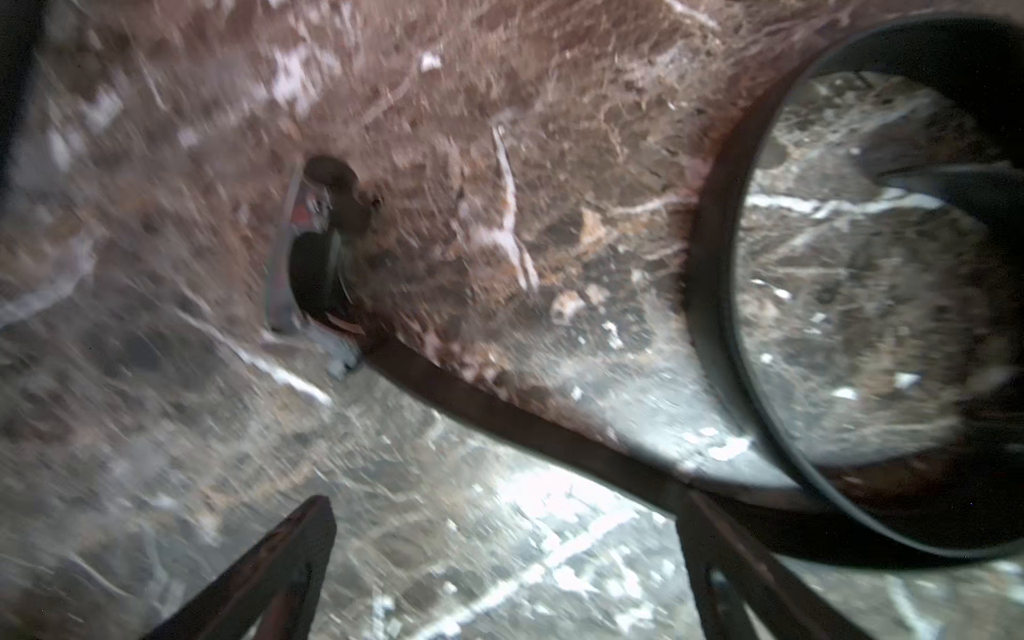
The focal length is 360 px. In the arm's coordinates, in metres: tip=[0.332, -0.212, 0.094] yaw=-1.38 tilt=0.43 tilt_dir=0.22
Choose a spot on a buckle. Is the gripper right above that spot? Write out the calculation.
Buckle: at (316, 249)
Where the gripper would land: (507, 421)
Gap right in the image ≈ -0.071 m
Gap up in the image ≈ 0.072 m
Image right, in the arm's axes = (cos(yaw), sin(yaw)) = (cos(-1.38), sin(-1.38)) = (0.190, -0.982)
Image up, in the arm's axes = (-sin(yaw), cos(yaw)) = (0.982, 0.190)
Move = gap right · image right + gap up · image up = -0.071 · (0.190, -0.982) + 0.072 · (0.982, 0.190) = (0.057, 0.083) m
Target = tip + move = (0.332, -0.212) + (0.057, 0.083) = (0.389, -0.129) m
Distance to move = √(0.057² + 0.083²) = 0.101 m
Lined up (within 0.02 m)? 0.101 ≥ 0.02, so no
